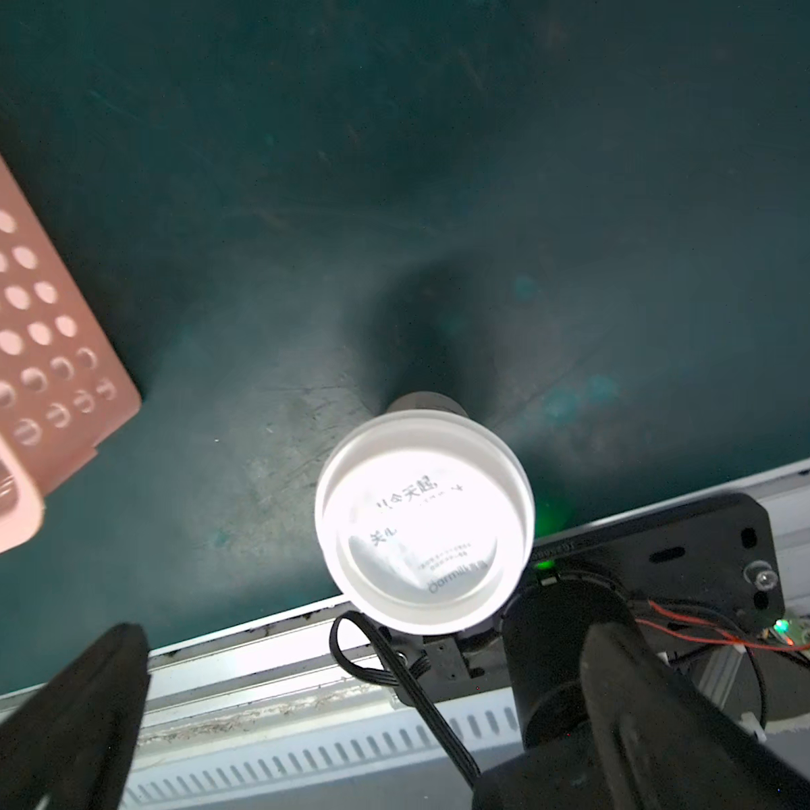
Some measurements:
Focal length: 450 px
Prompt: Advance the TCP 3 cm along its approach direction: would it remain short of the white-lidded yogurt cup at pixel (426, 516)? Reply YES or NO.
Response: YES

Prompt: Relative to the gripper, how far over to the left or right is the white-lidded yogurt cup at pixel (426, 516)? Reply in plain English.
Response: Roughly 2.0 cm to the right.

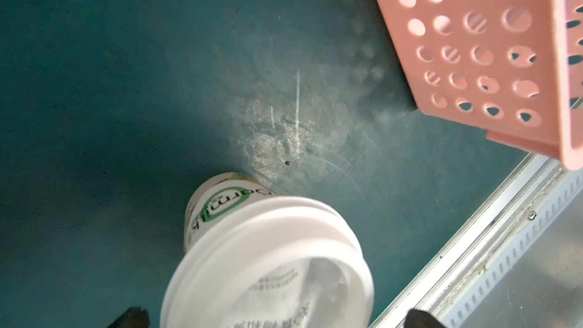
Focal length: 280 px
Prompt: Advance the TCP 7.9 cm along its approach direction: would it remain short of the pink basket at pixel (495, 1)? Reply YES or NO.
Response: NO

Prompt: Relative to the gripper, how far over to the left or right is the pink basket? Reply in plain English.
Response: Roughly 7.8 cm to the right.

